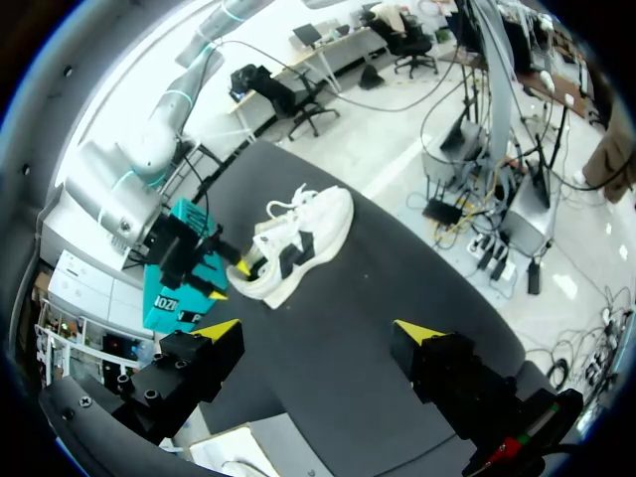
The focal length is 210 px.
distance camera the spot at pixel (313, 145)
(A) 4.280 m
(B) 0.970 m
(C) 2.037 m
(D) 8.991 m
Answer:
(C) 2.037 m
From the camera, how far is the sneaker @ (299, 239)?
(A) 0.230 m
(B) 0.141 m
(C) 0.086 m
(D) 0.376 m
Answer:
(D) 0.376 m
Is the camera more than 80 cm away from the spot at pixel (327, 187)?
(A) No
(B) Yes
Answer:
(A) No
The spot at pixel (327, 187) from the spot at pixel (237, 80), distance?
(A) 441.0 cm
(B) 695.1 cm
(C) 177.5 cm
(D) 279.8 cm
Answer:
(D) 279.8 cm
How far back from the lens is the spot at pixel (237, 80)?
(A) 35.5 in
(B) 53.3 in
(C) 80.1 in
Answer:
(C) 80.1 in
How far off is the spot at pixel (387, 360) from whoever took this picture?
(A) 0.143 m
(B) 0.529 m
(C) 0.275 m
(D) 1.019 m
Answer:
(C) 0.275 m
